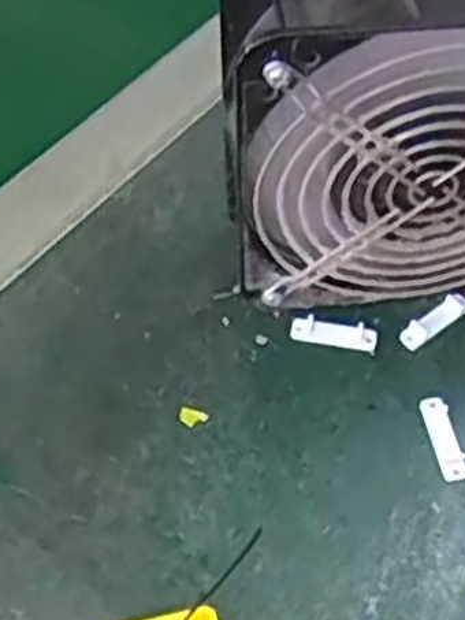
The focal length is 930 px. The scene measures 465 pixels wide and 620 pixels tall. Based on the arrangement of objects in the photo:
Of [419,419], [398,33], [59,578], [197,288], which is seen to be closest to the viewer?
[398,33]

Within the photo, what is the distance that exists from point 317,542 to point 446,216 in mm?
138

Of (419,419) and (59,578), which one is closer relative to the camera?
(59,578)

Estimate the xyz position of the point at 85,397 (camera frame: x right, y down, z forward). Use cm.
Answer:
(-6.0, 3.6, 39.0)

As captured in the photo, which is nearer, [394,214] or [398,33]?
[398,33]

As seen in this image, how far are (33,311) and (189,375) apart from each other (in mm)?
75

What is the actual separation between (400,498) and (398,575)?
31 millimetres

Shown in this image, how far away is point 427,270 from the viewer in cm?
39.4

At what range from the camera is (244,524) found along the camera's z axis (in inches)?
14.06

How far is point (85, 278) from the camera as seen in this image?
16.57 inches

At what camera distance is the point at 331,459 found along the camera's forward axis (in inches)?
14.61

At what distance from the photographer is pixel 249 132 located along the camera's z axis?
0.320 meters

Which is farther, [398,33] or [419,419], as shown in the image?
[419,419]

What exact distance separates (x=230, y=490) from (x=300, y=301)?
0.091 m

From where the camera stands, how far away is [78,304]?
41.4 centimetres

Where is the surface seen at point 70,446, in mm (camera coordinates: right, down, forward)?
(-64, 55, 378)

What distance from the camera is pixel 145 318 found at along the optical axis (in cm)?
41.3

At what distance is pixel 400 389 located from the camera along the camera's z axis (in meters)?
0.388

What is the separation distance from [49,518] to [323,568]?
0.348 ft

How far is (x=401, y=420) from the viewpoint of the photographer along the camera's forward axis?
38.1cm

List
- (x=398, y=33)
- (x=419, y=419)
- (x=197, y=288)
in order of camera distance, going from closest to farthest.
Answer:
(x=398, y=33) < (x=419, y=419) < (x=197, y=288)

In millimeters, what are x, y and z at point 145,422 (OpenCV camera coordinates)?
(-35, 46, 383)

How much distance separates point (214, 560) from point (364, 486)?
66 mm
